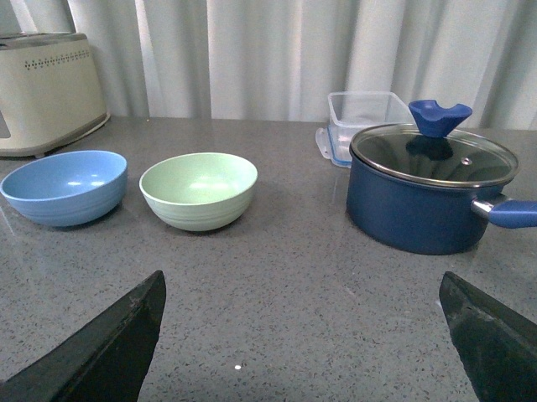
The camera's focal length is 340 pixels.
- To come in line with the stationary gripper, must the dark blue pot near 418,218 move to the left?
- yes
- Is the blue bowl near 86,192 to the right or left of the gripper in the image?
- left
- Which way — left or right — should the gripper slide to avoid the green bowl near 196,192?
- right
